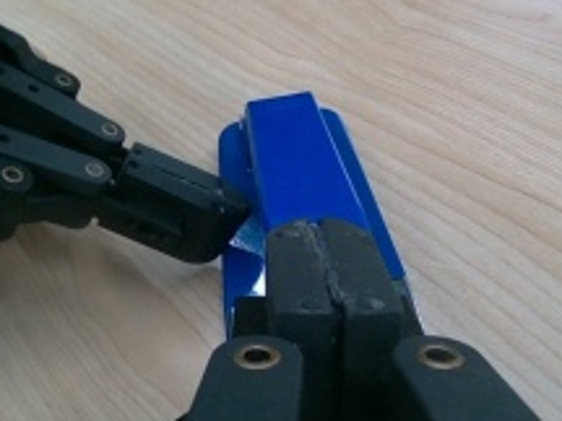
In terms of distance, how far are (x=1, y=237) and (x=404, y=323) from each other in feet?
0.361

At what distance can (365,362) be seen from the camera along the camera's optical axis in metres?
0.078

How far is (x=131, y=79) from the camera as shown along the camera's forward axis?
0.262m

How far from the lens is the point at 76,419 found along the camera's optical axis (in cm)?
16.3

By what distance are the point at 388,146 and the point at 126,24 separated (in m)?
0.156

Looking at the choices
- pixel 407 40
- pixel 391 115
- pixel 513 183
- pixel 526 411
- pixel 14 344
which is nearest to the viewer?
pixel 526 411

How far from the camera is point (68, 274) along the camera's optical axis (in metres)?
0.195

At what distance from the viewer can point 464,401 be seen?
0.206ft

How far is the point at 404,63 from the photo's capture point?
252mm

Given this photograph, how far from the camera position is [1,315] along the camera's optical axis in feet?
0.614

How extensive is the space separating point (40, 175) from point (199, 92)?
0.119m

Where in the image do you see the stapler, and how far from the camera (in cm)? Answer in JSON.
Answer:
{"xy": [300, 167], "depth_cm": 16.4}

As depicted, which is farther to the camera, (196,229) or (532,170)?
(532,170)

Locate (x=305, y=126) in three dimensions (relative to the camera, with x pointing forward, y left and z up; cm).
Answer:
(18.0, -0.8, 2.6)

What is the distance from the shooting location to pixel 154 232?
0.542 ft

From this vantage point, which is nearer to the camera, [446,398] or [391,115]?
[446,398]

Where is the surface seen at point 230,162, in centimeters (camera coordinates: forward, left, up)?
(20.6, 1.8, 1.7)
